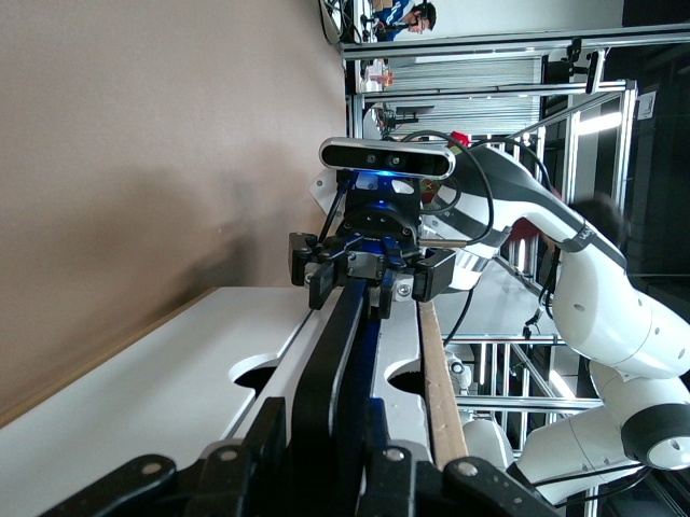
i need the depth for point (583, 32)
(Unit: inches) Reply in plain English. Somewhere near 47.1 inches.
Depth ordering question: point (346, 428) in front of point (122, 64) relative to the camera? yes
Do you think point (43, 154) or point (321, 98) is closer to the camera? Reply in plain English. I'd say point (43, 154).
